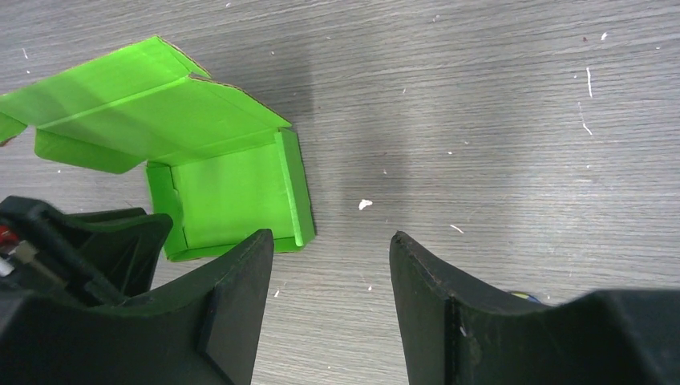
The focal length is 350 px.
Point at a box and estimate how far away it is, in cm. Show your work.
Location: (135, 108)
Edges: (61, 74), (305, 244)
Apparent size = sqrt((305 - 61)**2 + (244 - 74)**2) = 297 px
Real size ~ 16.3 cm
Distance from the camera = focal length * real size / apparent size = 350 * 16.3 / 297 = 19.2 cm
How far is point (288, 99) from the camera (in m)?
0.259
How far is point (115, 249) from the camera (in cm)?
21.5
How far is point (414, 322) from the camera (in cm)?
10.5
